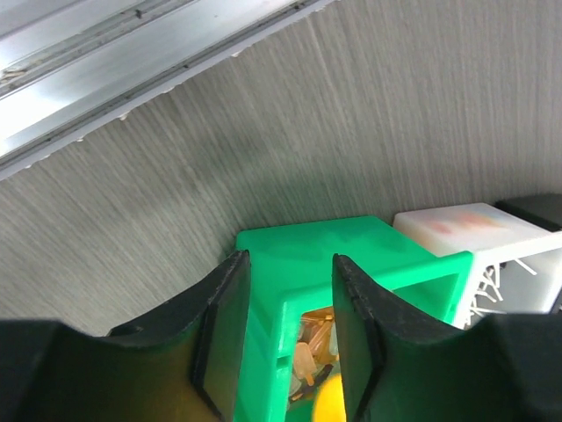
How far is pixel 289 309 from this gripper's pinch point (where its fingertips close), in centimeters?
2.1

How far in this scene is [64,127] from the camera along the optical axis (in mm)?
169

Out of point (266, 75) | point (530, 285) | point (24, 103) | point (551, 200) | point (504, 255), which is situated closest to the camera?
point (24, 103)

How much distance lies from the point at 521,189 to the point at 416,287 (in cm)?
18.5

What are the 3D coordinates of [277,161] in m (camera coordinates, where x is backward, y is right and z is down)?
(-0.214, -0.002, -0.028)

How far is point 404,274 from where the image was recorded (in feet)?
0.59

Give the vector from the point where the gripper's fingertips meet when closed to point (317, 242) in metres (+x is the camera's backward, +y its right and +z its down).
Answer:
(-0.061, 0.017, -0.002)

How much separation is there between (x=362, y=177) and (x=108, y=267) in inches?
6.21

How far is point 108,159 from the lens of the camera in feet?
0.57

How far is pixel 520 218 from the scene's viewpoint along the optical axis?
303 millimetres

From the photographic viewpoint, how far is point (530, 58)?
27.2cm

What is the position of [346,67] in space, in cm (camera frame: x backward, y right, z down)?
(-20.9, 3.6, -7.9)

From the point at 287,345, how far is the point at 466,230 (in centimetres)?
15.5

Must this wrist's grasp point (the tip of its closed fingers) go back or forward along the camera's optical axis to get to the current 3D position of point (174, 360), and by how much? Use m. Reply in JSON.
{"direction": "back", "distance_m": 0.091}

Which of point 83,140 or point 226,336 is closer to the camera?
point 226,336

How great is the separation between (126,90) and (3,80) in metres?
0.05

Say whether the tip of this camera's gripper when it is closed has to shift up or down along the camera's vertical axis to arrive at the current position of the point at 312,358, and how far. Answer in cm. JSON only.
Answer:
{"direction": "down", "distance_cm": 8.5}

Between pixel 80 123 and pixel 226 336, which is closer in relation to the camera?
pixel 226 336

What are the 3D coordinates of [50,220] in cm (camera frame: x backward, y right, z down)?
(-17.5, -10.4, 0.4)

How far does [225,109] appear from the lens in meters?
0.19

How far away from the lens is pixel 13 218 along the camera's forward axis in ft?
0.55

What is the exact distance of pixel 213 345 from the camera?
83 millimetres

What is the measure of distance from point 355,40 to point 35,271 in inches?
7.82

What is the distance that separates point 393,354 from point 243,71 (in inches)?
6.36

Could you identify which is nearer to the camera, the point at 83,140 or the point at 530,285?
the point at 83,140

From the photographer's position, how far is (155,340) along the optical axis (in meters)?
0.06

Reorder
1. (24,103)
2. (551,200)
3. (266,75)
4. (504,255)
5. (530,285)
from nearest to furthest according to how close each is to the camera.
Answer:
(24,103)
(266,75)
(504,255)
(530,285)
(551,200)
